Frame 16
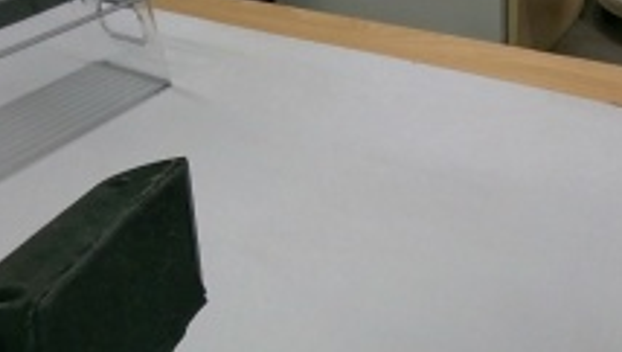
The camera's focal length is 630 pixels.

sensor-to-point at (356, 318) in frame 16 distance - 28.3 cm
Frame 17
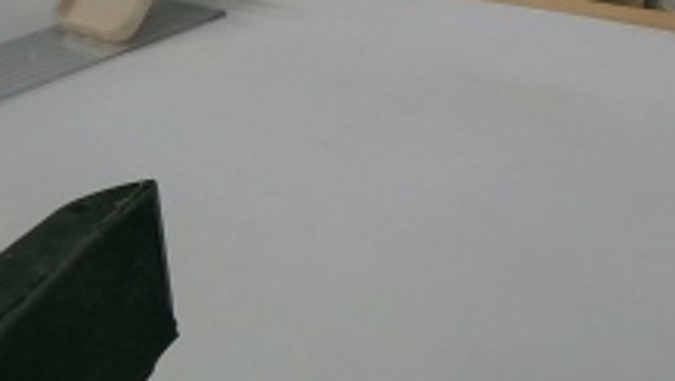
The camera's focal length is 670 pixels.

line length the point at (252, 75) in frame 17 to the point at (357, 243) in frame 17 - 17.9 cm
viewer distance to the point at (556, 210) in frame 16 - 31.7 cm
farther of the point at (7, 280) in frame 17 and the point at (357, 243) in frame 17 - the point at (357, 243) in frame 17
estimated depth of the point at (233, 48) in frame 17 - 44.2 cm
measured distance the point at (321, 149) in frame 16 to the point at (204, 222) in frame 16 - 8.5 cm
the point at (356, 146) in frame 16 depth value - 39.6 cm
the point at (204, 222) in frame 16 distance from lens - 35.9 cm
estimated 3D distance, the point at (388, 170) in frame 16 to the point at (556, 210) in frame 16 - 10.1 cm
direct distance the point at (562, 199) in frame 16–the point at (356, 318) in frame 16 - 13.0 cm
